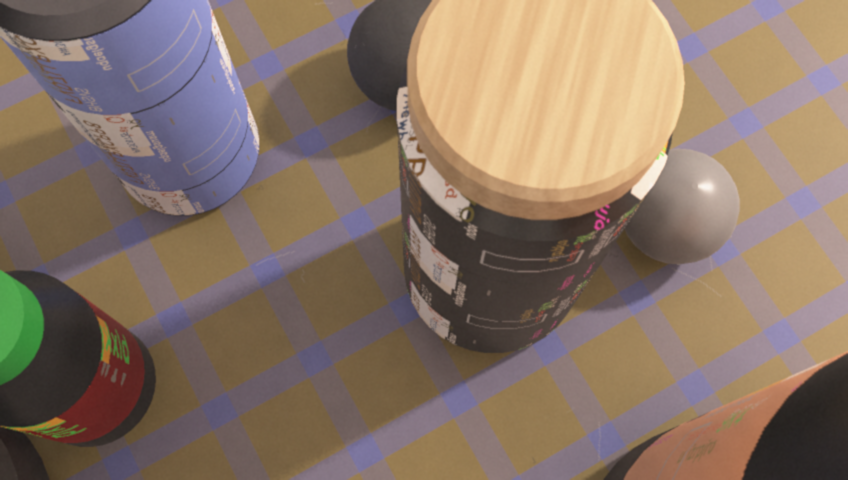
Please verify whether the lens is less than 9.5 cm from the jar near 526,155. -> no
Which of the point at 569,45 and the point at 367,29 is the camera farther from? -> The point at 367,29 is farther.
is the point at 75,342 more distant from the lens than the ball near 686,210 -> no
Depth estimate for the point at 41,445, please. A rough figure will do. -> That's 32 cm.
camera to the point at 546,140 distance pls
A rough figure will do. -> I'd estimate 19 cm.
